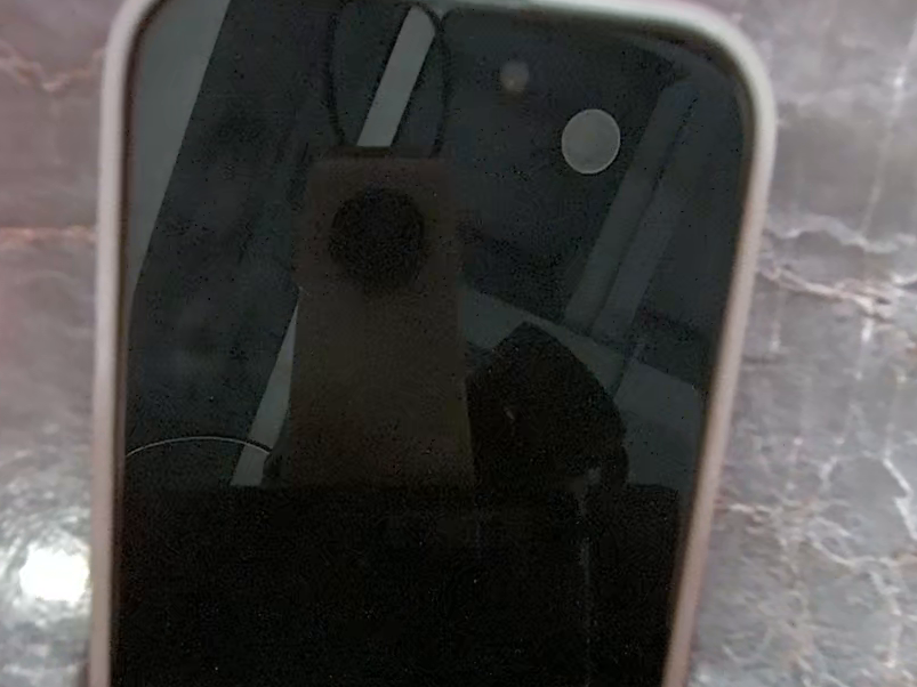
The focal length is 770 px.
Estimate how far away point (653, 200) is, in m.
0.09
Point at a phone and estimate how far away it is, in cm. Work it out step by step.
Location: (435, 174)
Opposite edges: (94, 519), (703, 534)
Size in the image = √((703 − 94)² + (534 − 519)²) = 609 px
Actual size ≈ 7.8 cm
Depth = focal length × actual size ÷ size in the image = 770 × 7.8 ÷ 609 = 9.9 cm
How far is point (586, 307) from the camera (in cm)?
9.3
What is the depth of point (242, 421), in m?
0.10
